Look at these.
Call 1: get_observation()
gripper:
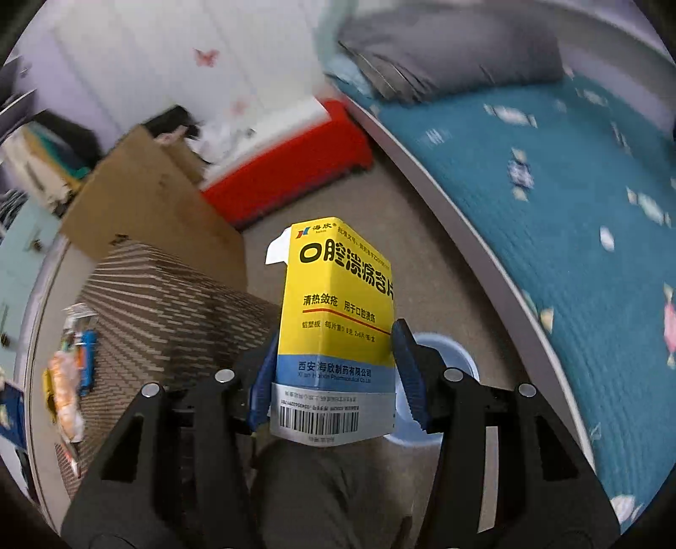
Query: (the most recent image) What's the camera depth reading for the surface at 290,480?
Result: ~23.9 centimeters
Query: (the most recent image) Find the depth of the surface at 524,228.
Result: ~39.5 centimeters
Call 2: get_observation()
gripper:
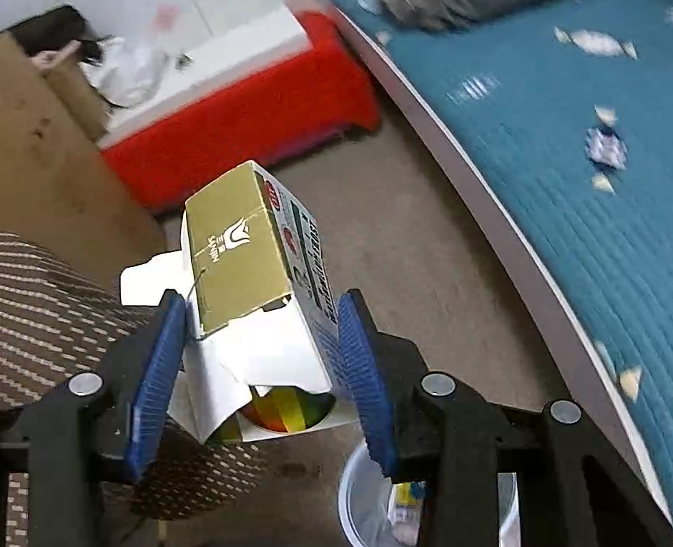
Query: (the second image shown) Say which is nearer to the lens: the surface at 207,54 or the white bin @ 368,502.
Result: the white bin @ 368,502
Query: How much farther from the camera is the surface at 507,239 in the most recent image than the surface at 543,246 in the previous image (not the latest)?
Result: 23.7 centimeters
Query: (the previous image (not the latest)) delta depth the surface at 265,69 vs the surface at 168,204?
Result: ~22.4 centimeters
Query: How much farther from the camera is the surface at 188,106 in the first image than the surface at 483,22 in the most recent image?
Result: 23.6 centimeters
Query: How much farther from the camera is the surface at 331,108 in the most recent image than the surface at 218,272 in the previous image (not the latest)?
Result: 23.5 centimeters
